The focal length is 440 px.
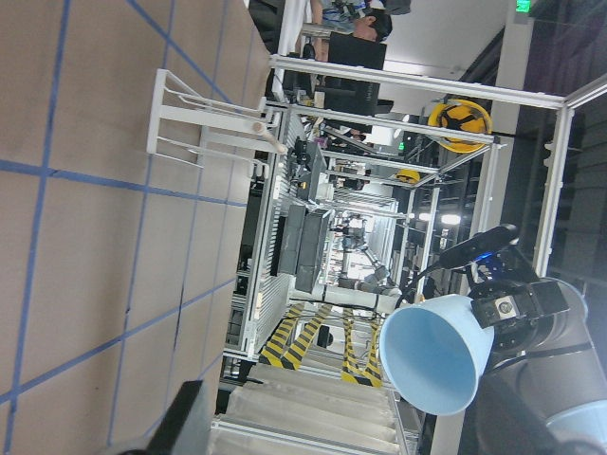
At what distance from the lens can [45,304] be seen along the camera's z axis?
38.8 cm

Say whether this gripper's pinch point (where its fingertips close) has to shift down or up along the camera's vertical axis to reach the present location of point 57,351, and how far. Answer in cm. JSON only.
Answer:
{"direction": "down", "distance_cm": 6.0}

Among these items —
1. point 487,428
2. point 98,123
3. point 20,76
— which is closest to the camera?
point 487,428

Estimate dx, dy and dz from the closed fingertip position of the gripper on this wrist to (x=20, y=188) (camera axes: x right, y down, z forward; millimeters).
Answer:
(-233, -88, 176)

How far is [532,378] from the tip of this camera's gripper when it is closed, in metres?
0.349

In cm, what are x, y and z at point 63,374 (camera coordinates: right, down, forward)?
(-24.2, 14.7, 43.3)

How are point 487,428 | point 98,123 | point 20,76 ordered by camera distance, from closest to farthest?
1. point 487,428
2. point 20,76
3. point 98,123

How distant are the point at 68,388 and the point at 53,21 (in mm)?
345

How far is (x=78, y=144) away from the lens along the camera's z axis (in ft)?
1.261

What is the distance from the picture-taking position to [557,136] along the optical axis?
995 mm

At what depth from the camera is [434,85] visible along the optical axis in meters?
0.962

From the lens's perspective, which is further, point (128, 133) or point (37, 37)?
point (128, 133)

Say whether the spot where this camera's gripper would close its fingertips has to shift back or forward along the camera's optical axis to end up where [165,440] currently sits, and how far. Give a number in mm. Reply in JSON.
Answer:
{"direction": "back", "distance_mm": 50}

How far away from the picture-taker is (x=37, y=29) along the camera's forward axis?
0.319 metres

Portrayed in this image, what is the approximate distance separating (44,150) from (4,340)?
0.158 metres

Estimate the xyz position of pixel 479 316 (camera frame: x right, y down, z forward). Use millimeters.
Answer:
(148, 77, 378)

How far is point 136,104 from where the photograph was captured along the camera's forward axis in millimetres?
450

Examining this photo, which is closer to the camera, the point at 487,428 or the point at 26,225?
the point at 487,428

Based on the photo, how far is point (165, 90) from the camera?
1.617 feet

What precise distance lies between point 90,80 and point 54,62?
0.137 ft

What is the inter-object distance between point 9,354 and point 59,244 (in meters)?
0.098

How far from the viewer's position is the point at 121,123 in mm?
436

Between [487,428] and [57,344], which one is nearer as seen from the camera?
[487,428]

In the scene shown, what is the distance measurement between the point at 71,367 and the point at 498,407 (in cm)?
44.1

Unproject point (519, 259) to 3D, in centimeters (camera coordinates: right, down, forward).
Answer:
(19.0, 2.9, 39.5)

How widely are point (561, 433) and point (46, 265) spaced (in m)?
0.503

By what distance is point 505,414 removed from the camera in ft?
0.410
